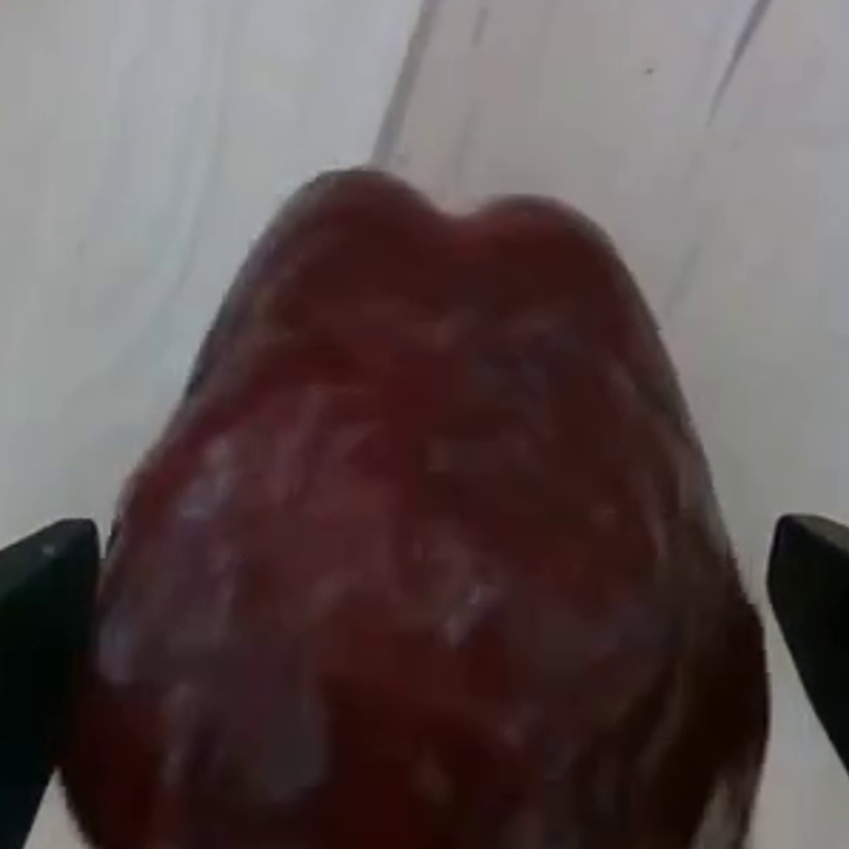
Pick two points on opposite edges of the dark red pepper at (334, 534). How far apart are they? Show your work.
True size ≈ 5.6 cm
Opposite edges: (112, 534), (725, 534)
Size in pixels = 725 - 112 = 613 px
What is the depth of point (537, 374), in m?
0.080
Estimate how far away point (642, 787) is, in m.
0.075
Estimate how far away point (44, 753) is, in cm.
9.0
